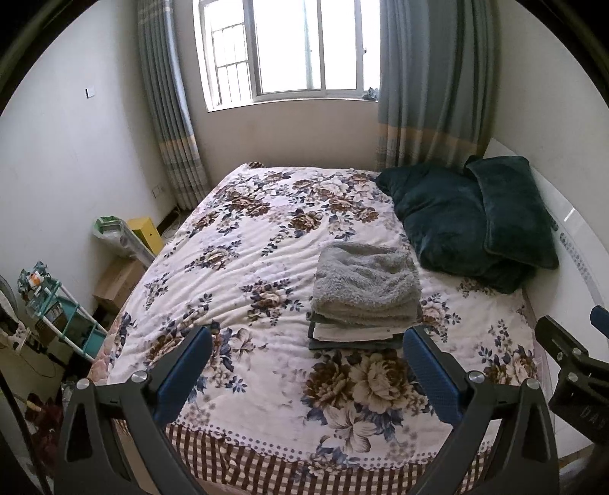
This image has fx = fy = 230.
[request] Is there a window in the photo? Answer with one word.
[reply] Yes
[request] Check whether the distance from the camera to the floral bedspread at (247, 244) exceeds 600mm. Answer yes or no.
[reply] Yes
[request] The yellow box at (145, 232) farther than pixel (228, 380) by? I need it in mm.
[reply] 869mm
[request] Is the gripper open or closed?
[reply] The gripper is open.
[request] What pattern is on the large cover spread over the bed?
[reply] It has a pattern of brown and dark blue-grey flowers on a pale background.
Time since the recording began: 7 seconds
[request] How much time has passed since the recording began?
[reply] 7 seconds
